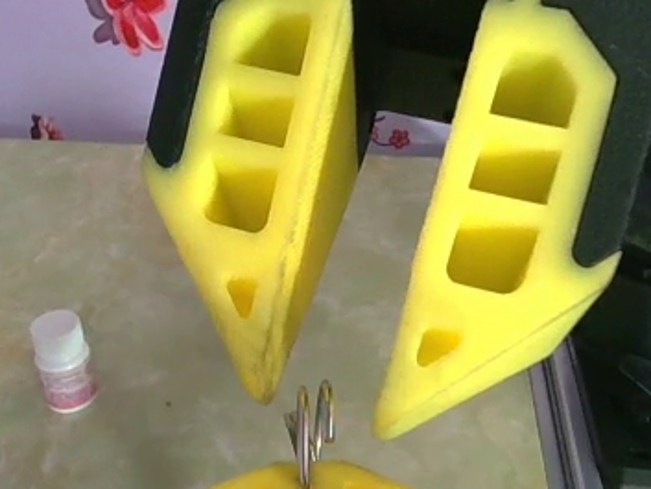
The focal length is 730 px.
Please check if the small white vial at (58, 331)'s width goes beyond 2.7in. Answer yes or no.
no

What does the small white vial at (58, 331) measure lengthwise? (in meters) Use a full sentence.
The longest measurement of the small white vial at (58, 331) is around 0.056m.

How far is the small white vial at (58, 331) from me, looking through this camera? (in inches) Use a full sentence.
Measured from the camera, the small white vial at (58, 331) is 14.8in away.

